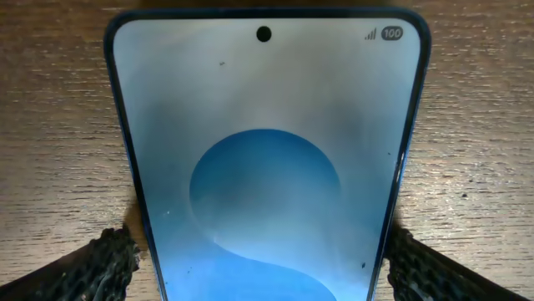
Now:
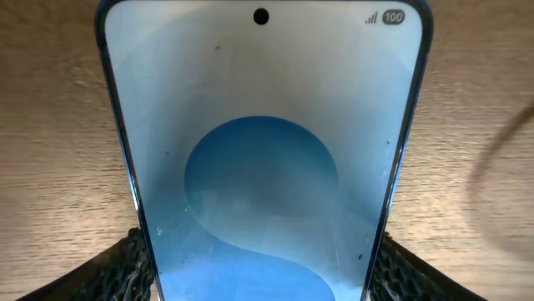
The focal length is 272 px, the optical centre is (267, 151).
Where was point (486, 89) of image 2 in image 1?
out of view
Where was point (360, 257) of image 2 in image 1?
moved
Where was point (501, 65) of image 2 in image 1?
out of view
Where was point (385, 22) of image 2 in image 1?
moved
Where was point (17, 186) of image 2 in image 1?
out of view
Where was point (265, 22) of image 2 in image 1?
moved
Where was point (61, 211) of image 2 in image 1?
[22, 243]
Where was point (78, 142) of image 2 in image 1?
[39, 154]
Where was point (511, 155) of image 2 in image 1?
out of view
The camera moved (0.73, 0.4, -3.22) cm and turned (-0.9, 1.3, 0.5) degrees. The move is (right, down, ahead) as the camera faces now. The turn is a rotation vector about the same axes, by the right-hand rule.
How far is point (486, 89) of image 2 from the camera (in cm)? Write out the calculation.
Match in image 1: out of view, so can't triangulate
Depth ≈ 10.9 cm
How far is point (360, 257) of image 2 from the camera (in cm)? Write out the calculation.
Match in image 1: it moved, so can't triangulate
Depth ≈ 8.7 cm
